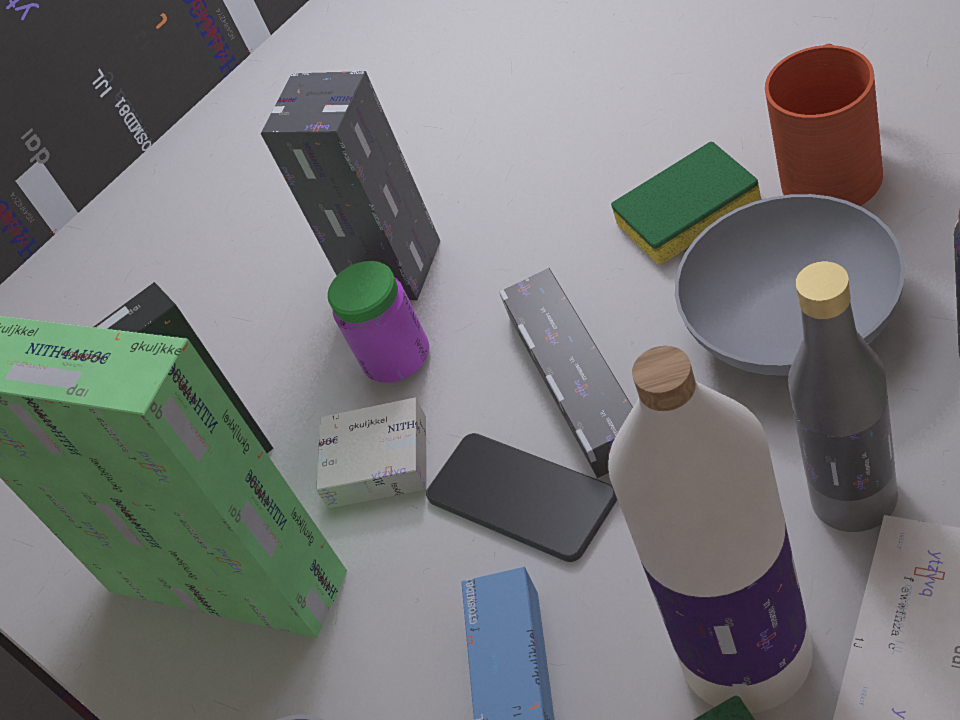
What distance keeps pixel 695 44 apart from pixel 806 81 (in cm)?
21.2

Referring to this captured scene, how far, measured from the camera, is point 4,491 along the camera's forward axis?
1230mm

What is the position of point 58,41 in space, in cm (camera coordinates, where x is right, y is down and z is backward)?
(-40.8, -30.8, -136.1)

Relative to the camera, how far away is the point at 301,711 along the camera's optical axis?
39.69 inches

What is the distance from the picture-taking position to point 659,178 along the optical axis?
1.21 meters

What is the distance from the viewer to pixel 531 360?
1.15m

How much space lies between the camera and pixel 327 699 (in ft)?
3.31

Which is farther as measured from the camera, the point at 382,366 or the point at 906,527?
the point at 382,366

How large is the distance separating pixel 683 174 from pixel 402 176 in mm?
240

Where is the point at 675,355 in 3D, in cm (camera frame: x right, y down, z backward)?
(9.9, -0.2, -71.3)

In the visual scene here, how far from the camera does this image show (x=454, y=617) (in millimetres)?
1021

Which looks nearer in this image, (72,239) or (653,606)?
(653,606)

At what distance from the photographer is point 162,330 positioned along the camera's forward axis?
1039 mm

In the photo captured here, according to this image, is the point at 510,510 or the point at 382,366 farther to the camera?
the point at 382,366

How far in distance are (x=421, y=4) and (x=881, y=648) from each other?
0.89m

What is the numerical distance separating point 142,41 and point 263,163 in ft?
0.59

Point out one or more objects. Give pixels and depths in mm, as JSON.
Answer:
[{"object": "box", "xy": [372, 453], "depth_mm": 1103}]

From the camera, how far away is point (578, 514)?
40.81 inches
